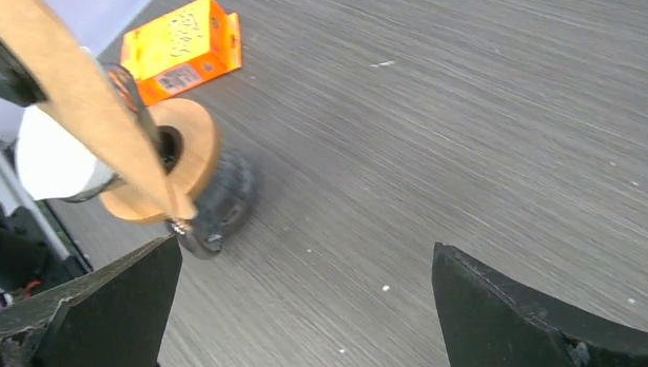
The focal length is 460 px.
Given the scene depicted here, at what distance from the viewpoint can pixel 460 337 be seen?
0.395ft

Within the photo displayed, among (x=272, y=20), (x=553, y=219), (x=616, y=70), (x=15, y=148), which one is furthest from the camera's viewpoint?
(x=15, y=148)

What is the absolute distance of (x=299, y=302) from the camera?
1.310 feet

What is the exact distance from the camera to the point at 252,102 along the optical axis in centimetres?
53.3

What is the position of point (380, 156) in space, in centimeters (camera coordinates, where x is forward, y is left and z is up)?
(43.9, -5.4, 2.5)

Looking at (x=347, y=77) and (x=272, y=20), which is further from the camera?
(x=272, y=20)

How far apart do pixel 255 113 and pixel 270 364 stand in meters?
0.275

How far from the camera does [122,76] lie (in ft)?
1.102

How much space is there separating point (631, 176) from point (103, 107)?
14.73 inches

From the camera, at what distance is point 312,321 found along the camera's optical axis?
0.388m

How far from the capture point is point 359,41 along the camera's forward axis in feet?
1.694

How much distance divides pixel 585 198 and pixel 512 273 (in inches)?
3.24

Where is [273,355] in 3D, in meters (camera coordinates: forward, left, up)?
(0.385, 0.044, -0.148)

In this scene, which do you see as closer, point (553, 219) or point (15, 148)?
point (553, 219)

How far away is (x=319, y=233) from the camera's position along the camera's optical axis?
424 millimetres

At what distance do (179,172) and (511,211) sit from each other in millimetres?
273

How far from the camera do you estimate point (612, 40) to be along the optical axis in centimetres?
41.1

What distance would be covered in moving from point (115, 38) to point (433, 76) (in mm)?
510

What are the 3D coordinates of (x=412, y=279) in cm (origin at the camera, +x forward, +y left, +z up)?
(37.5, -7.3, -8.0)

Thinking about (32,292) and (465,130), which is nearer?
(465,130)

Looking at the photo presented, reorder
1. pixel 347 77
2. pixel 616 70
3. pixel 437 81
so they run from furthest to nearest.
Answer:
1. pixel 347 77
2. pixel 437 81
3. pixel 616 70

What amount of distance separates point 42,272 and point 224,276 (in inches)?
9.38

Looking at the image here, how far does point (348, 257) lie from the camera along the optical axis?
0.403 meters
